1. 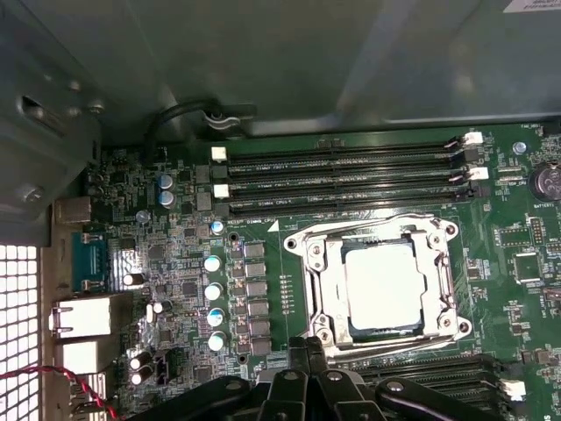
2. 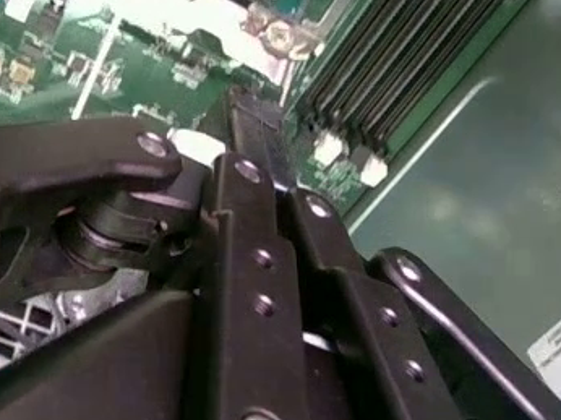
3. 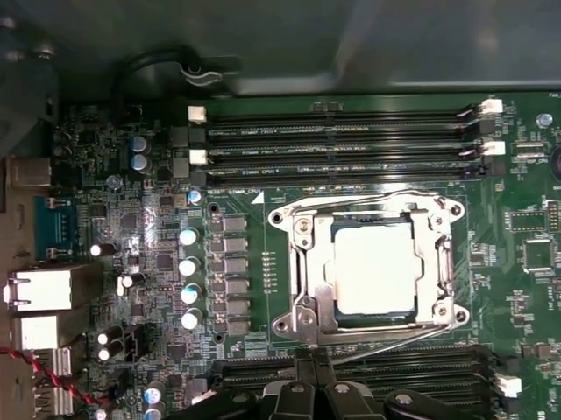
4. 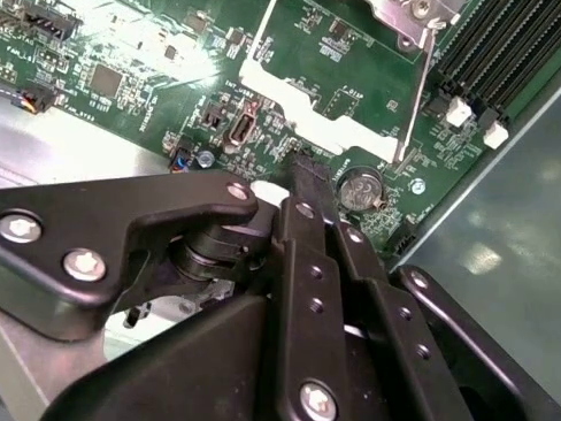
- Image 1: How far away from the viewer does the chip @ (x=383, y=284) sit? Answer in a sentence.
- Seen from the camera, the chip @ (x=383, y=284) lies at a depth of 18.8 cm.
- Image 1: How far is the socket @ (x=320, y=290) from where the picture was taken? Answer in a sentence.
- Relative to the camera, the socket @ (x=320, y=290) sits at a depth of 18.9 cm.
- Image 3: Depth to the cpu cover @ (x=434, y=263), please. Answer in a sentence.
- The z-distance from the camera to the cpu cover @ (x=434, y=263) is 17.5 cm.
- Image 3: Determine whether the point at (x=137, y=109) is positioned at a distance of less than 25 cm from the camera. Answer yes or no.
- yes
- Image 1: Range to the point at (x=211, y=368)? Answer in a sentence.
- The point at (x=211, y=368) is at a depth of 18.6 cm.
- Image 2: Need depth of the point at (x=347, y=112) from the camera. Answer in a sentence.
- From the look of it, the point at (x=347, y=112) is 23.6 cm from the camera.
